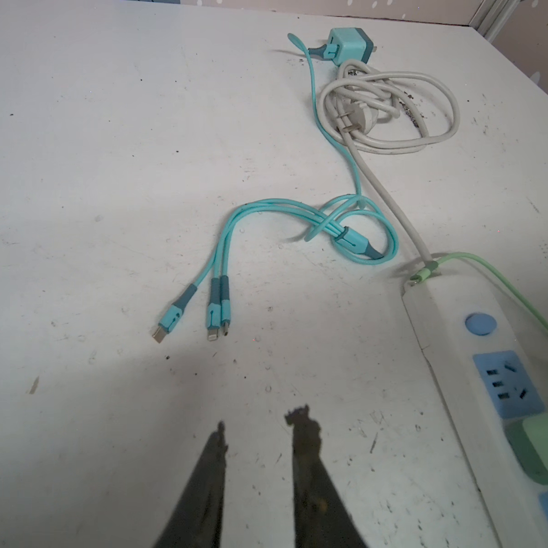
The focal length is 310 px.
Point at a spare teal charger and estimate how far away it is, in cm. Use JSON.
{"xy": [349, 44], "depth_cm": 37.4}
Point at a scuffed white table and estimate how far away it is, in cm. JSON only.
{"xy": [10, 142], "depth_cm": 23.8}
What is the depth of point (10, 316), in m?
0.176
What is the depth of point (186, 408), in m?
0.170
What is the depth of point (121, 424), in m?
0.161
